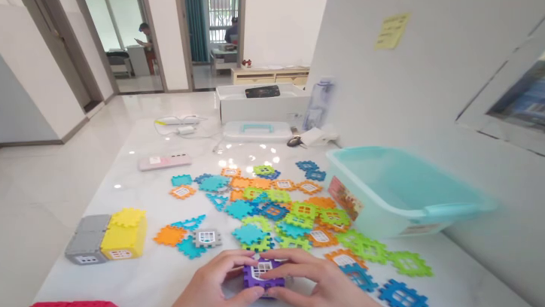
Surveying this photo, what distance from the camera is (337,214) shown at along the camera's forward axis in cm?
49.3

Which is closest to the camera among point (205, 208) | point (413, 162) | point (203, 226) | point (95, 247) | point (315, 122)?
point (95, 247)

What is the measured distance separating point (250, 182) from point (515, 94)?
0.466 metres

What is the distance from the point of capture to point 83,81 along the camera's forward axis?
2.827 m

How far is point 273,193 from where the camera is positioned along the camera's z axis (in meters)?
0.544

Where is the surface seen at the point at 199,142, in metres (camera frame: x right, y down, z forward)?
(-0.252, -0.049, 0.781)

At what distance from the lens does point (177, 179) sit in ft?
1.860

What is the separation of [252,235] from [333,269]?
171 mm

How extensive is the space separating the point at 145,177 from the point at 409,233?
59.2cm

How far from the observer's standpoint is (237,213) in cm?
46.7

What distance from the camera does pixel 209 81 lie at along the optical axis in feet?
20.357

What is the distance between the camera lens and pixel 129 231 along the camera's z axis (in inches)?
13.17

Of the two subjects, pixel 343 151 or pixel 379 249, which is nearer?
pixel 379 249

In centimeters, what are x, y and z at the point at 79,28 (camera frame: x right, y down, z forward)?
(-241.8, -208.7, 280.5)

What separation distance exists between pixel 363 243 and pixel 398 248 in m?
0.058

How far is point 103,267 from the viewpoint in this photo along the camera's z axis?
310 mm

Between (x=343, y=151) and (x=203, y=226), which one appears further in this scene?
(x=343, y=151)

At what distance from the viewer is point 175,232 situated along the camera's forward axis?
0.401 metres

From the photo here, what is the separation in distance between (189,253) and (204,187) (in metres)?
0.220

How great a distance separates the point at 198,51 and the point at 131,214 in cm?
721.3

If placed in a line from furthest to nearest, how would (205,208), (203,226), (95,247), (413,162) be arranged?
(413,162) → (205,208) → (203,226) → (95,247)

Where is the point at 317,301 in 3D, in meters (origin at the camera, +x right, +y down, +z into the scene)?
(0.051, 0.219, 0.250)
